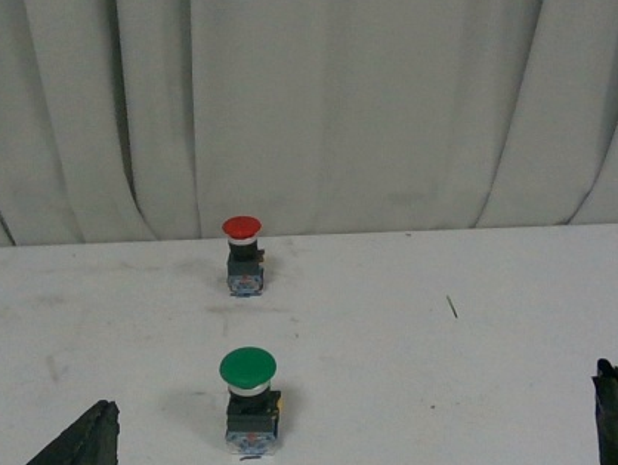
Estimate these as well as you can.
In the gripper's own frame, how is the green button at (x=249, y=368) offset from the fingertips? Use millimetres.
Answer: Left: 35mm; down: 182mm; forward: 231mm
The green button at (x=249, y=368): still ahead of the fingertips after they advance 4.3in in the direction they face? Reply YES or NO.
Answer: YES
